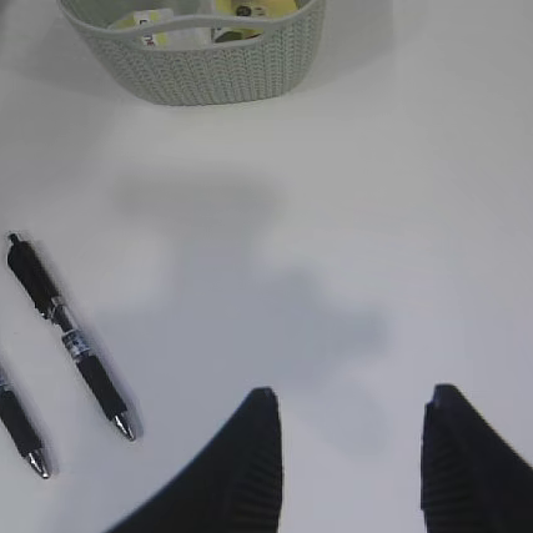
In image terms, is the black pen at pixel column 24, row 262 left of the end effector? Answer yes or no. yes
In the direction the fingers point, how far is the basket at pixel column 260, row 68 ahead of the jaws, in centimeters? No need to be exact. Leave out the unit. 29
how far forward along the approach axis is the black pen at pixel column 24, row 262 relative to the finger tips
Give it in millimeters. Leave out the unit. 243
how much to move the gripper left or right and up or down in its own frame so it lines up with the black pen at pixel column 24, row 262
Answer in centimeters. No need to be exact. left by 19, down by 7
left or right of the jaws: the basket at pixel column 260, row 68 left
